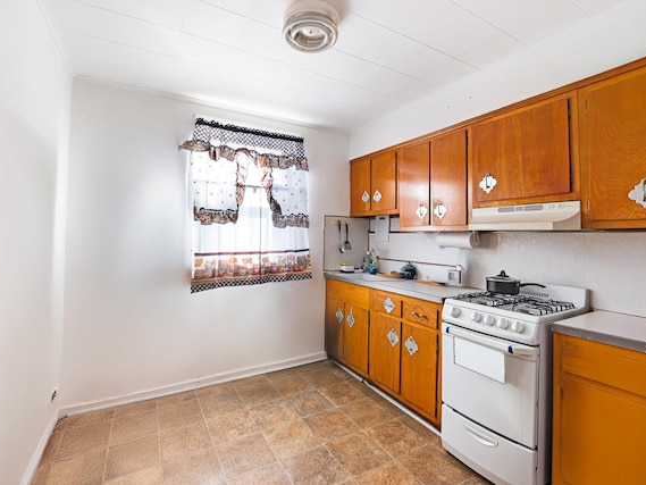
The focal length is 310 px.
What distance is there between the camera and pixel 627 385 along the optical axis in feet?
4.49

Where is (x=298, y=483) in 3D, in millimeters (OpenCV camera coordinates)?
(-140, 1302, 1684)

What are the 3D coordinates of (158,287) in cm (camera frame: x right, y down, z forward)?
(-137, 38, 253)

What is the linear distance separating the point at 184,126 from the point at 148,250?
109cm

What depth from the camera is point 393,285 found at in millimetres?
2570

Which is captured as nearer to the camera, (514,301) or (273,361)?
(514,301)

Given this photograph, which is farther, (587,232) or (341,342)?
(341,342)

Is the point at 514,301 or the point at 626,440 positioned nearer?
the point at 626,440

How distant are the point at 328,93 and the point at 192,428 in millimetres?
2741

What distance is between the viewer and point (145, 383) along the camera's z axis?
249cm

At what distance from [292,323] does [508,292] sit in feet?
6.38

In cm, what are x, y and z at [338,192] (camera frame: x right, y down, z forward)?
(17, -56, 351)

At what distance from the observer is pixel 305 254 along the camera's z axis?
318cm

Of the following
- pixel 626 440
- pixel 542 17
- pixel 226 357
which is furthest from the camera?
pixel 226 357

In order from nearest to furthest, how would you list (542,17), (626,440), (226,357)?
(626,440) → (542,17) → (226,357)

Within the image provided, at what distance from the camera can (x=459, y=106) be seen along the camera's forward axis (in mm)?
2429

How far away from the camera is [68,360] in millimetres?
2216

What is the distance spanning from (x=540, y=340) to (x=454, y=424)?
75 centimetres

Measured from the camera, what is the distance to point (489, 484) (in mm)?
1739

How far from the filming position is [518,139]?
6.64ft

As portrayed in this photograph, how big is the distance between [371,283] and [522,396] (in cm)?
133

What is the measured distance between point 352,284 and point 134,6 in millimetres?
2499

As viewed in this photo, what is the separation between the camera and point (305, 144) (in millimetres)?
3280
